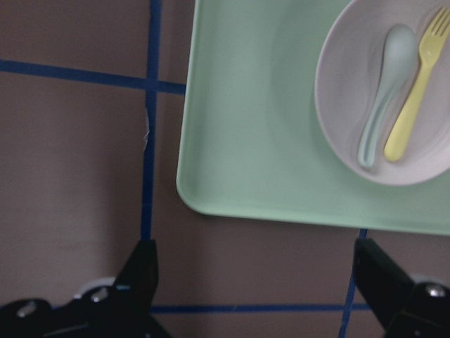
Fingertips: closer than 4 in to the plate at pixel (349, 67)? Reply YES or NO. NO.
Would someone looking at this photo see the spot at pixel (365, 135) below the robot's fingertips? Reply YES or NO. NO.
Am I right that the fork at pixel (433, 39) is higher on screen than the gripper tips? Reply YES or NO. YES.
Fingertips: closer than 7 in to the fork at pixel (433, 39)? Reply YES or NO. NO.
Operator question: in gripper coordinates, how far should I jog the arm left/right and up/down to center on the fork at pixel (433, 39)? 7.0 in to the right, 5.0 in up.
